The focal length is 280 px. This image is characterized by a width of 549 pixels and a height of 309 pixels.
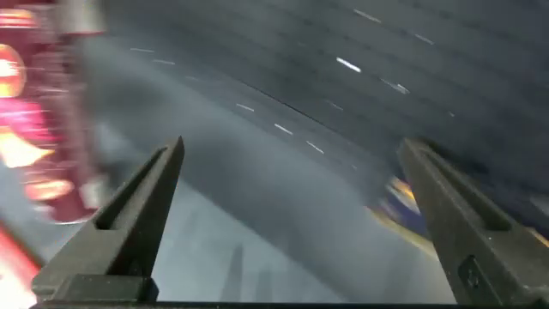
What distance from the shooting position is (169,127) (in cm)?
40.1

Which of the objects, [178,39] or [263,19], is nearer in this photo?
[263,19]

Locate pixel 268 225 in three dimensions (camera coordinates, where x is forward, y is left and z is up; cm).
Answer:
(32.2, 0.6, -8.2)

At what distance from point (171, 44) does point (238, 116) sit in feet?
0.540

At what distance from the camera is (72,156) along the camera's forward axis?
0.233 metres

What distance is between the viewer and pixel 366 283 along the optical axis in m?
0.296

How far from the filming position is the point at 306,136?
40.1 centimetres

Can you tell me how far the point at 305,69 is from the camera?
13.97 inches

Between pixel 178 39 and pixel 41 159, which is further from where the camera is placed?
pixel 178 39

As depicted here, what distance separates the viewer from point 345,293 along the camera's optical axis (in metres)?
0.283

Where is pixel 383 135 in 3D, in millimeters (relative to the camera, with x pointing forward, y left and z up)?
(341, -134, 23)

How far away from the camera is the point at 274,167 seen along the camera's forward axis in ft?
1.283

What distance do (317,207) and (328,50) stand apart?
192mm

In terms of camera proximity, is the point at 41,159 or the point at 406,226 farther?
the point at 406,226

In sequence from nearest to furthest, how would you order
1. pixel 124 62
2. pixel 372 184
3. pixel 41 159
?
pixel 41 159 < pixel 372 184 < pixel 124 62

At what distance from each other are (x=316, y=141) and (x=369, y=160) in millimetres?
76

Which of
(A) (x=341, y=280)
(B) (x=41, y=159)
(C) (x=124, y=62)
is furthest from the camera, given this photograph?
(C) (x=124, y=62)

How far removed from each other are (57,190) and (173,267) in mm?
124

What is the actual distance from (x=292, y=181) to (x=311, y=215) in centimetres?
5.6

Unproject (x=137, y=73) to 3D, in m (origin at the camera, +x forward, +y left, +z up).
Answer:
(0.477, 0.232, 0.138)

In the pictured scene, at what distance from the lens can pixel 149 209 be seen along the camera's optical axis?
89 millimetres

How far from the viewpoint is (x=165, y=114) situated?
1.372ft

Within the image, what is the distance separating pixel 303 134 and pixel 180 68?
0.238m
